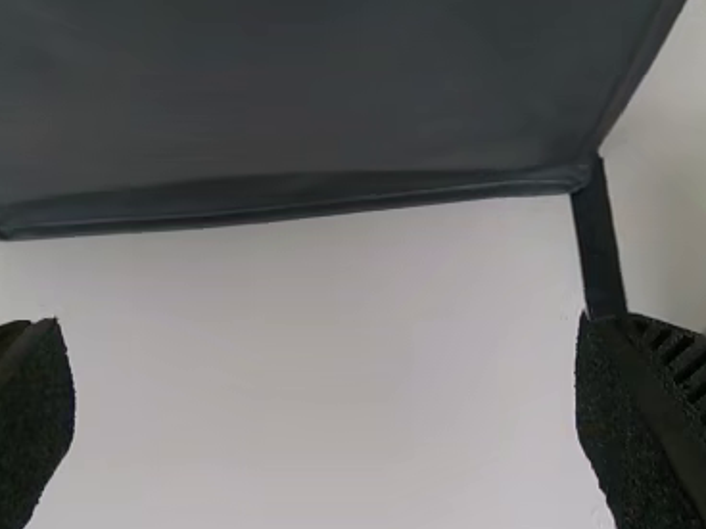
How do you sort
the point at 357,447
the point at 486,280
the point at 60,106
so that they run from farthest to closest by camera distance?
the point at 486,280, the point at 357,447, the point at 60,106

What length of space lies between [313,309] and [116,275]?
0.314 feet

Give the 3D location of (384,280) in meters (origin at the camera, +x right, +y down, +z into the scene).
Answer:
(0.015, 0.008, 0.353)

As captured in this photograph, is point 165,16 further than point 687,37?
No

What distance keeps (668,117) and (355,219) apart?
16.6cm

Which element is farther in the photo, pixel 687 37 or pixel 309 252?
pixel 687 37

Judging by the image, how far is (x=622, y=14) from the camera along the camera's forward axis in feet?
0.790

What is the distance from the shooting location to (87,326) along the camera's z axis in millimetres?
352

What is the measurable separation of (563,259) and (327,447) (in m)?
0.140

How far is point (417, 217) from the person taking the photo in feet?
1.192

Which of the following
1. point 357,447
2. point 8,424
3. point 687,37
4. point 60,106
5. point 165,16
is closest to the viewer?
point 8,424

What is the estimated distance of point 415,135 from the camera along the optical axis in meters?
0.303

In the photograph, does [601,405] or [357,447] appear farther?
[357,447]

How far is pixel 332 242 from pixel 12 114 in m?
0.150

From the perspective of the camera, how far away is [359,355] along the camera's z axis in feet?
1.122

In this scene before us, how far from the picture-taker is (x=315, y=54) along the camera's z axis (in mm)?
241

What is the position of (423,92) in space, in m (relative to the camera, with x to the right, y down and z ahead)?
(0.025, -0.061, 0.272)

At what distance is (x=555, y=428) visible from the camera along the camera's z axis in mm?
327

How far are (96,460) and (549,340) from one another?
0.209m

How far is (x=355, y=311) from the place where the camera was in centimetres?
34.9

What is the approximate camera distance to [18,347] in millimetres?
104

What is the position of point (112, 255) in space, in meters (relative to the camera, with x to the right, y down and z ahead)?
(-0.115, -0.004, 0.363)

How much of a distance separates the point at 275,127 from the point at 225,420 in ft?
0.436
